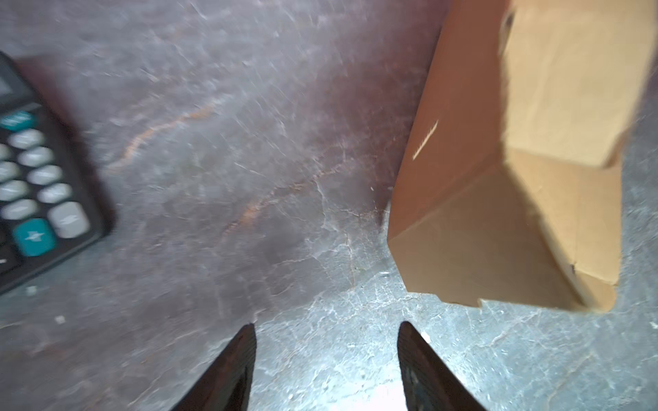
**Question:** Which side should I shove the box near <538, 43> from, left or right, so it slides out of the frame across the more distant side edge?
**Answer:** right

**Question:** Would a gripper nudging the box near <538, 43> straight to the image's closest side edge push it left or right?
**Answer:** right

